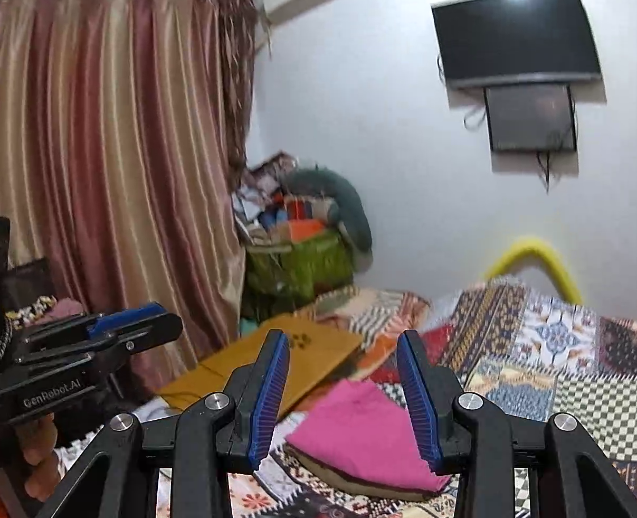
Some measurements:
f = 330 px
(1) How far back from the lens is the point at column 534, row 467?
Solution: About 0.06m
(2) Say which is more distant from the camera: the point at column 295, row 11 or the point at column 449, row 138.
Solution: The point at column 295, row 11
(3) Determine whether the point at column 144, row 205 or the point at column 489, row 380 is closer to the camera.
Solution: The point at column 489, row 380
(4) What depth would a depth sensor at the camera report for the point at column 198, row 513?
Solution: About 0.04m
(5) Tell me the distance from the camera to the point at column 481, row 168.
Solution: About 1.34m
